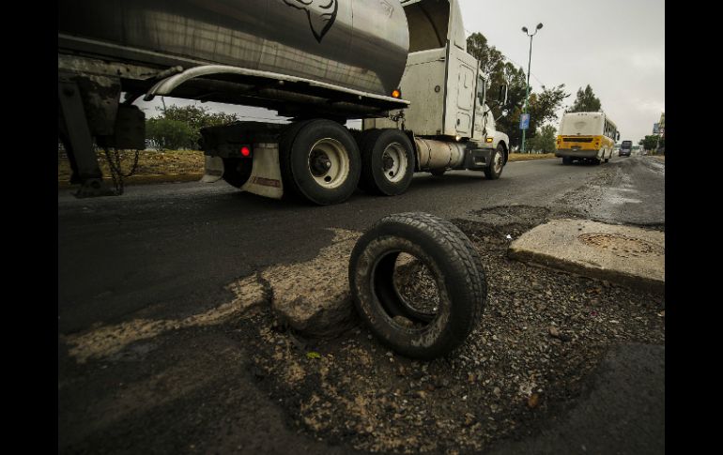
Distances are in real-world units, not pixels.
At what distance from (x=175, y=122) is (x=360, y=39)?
10958 millimetres

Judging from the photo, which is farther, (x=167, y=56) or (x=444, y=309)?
(x=167, y=56)

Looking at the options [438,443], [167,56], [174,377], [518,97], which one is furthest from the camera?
[518,97]

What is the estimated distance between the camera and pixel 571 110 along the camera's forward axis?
5512 centimetres

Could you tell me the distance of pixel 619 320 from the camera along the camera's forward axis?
1737mm

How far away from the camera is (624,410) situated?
1151 millimetres

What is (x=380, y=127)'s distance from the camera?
22.0 feet

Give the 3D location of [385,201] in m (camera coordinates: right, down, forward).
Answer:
(0.36, -0.40, 4.85)

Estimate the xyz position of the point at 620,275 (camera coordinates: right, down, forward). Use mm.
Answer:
(1671, 309, 2055)

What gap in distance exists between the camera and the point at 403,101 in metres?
5.20

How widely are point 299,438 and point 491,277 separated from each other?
1.69 m

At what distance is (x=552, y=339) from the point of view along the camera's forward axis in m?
1.59

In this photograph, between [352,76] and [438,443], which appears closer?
[438,443]

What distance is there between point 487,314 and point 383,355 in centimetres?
70

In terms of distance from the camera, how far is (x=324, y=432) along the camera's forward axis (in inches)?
42.1

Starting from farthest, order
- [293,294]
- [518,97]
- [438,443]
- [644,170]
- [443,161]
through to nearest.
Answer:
[518,97] → [644,170] → [443,161] → [293,294] → [438,443]

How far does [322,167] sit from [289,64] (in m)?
1.34

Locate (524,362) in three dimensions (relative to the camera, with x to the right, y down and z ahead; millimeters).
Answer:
(730, 606, 1425)

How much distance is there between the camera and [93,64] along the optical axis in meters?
2.55

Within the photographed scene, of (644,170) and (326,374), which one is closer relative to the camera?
(326,374)

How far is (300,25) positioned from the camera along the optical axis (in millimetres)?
3645

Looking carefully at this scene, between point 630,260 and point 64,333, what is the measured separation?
332 cm

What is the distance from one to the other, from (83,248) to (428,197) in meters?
4.39
